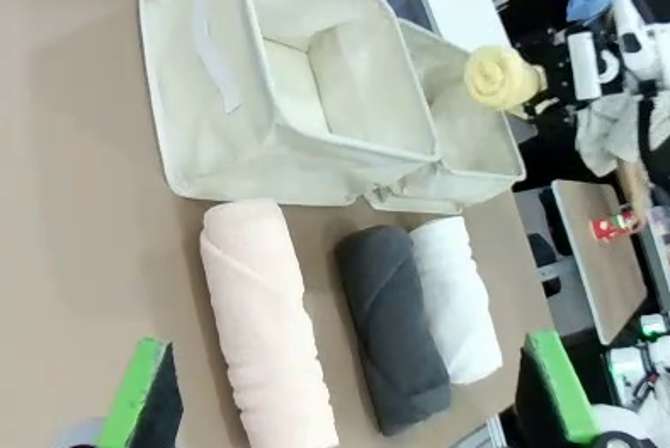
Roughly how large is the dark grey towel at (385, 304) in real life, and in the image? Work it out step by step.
Physical size ≈ 20.7 cm
Edges: (366, 231), (418, 421)
Size in the image = √((418 - 366)² + (421 - 231)²) = 197 px
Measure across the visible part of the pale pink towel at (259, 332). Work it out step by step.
Physical size ≈ 7.5 cm
Edges: (220, 342), (309, 321)
Size in the image = √((309 - 220)² + (342 - 321)²) = 91 px
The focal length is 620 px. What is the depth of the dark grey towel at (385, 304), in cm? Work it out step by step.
Distance from the camera = focal length · physical size / size in the image = 620 · 20.7 / 197 = 65.1 cm
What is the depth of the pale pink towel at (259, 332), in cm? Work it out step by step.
Distance from the camera = focal length · physical size / size in the image = 620 · 7.5 / 91 = 51.1 cm
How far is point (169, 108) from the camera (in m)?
0.54
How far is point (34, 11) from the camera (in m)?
0.47
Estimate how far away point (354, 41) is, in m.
0.74
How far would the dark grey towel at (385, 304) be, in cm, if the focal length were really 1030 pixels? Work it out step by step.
Distance from the camera = focal length · physical size / size in the image = 1030 · 20.7 / 197 = 108.2 cm
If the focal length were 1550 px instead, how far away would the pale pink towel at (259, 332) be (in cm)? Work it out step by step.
Distance from the camera = focal length · physical size / size in the image = 1550 · 7.5 / 91 = 127.7 cm
